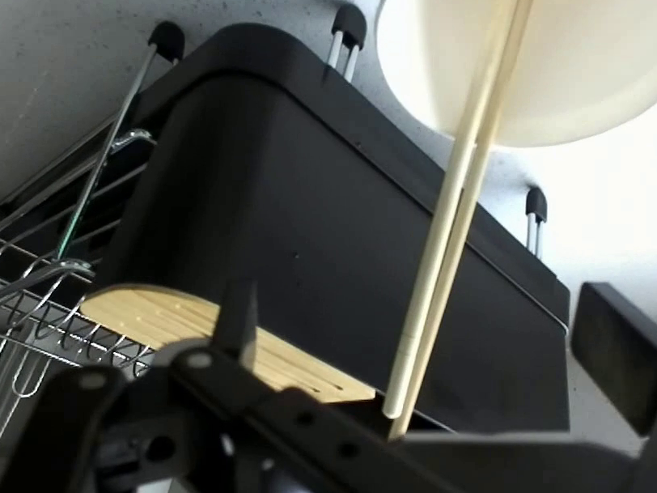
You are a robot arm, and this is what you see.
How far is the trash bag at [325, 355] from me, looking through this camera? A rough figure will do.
I'd need a view that shows the trash bag, and this one doesn't.
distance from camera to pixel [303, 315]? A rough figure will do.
Approximately 22cm.
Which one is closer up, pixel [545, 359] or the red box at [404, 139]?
No red box in view, so I can't say.
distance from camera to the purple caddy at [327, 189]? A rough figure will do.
I can't see the purple caddy here.
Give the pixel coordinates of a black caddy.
[337, 223]
